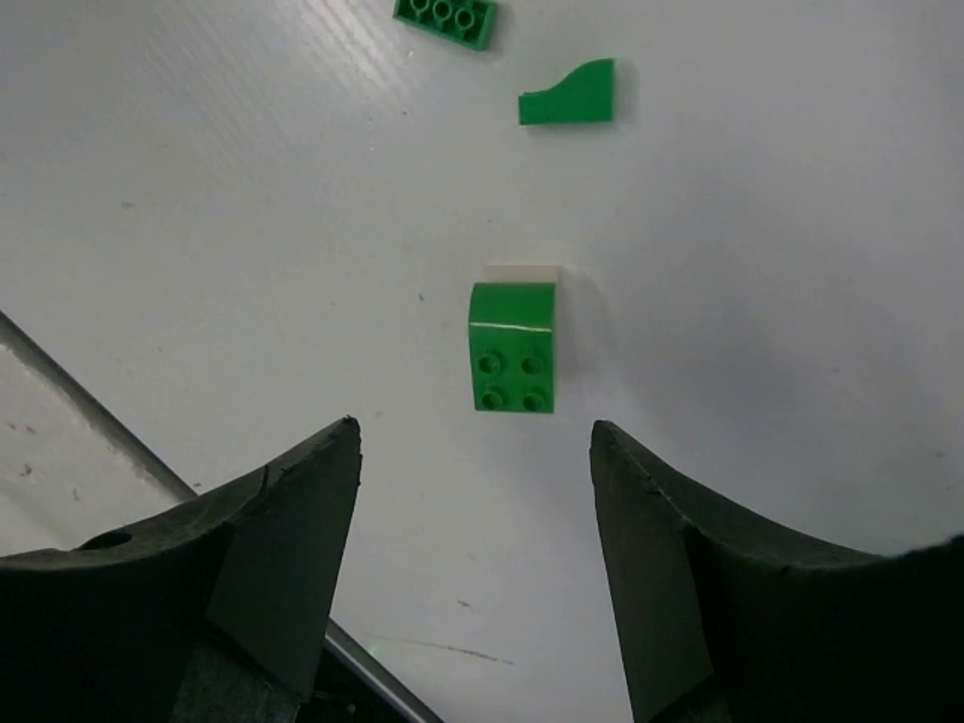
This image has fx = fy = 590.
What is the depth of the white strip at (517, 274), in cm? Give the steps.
Physical size ≈ 3.2 cm
Edge pixels: (482, 274), (559, 274)
Size in pixels = 559 − 482 = 77 px
Distance from the camera = focal length × physical size / size in pixels = 590 × 3.2 / 77 = 24.5 cm
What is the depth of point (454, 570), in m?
0.337
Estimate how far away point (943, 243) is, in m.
0.213
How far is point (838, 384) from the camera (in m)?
0.245
